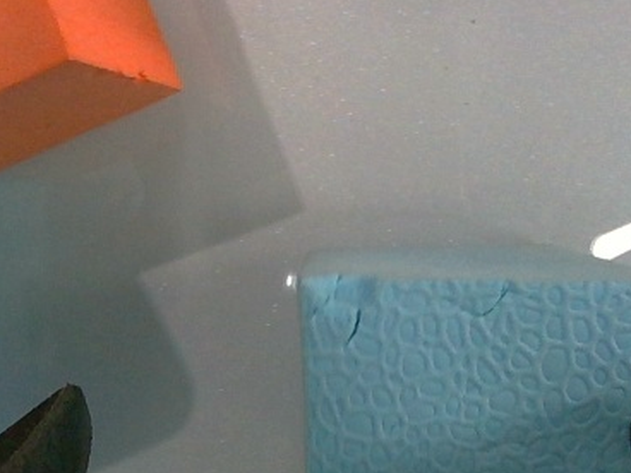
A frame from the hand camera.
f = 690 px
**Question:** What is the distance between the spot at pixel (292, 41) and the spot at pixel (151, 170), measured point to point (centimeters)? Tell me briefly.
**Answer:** Straight-line distance, the spot at pixel (292, 41) to the spot at pixel (151, 170): 4.7 cm.

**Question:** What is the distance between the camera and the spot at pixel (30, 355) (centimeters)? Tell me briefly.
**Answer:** In camera coordinates, the spot at pixel (30, 355) has a depth of 18.0 cm.

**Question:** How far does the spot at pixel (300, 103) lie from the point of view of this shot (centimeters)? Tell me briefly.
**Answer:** The spot at pixel (300, 103) lies at roughly 16.8 cm from the camera.

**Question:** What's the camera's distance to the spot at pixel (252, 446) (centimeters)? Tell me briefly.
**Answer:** The spot at pixel (252, 446) sits 17.5 cm from the camera.

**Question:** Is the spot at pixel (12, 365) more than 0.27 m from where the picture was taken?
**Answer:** No

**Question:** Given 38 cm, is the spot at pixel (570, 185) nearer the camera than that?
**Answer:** Yes

